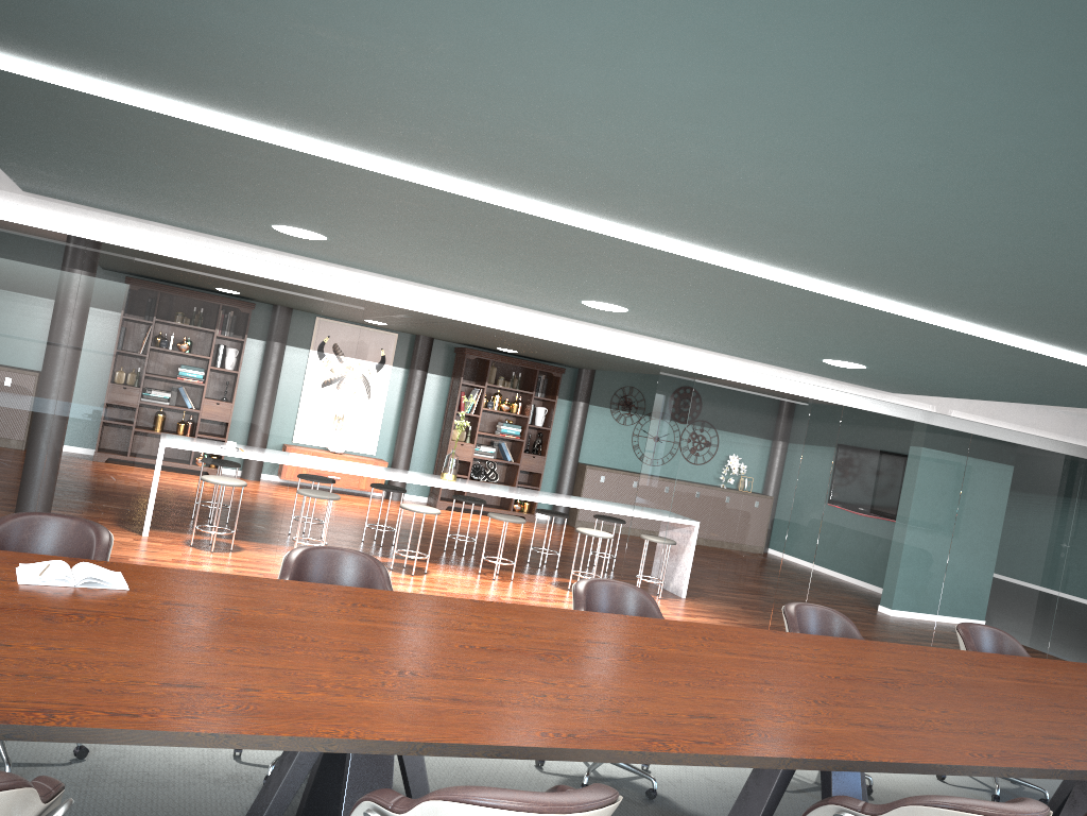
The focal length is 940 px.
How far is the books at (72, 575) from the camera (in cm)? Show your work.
Endpoints: (15, 571), (123, 577)
Real size ≈ 31.3 cm
Size in the image = √((123 − 15)² + (577 − 571)²) = 108 px
Depth = focal length × real size / size in the image = 940 × 31.3 / 108 = 272.4 cm
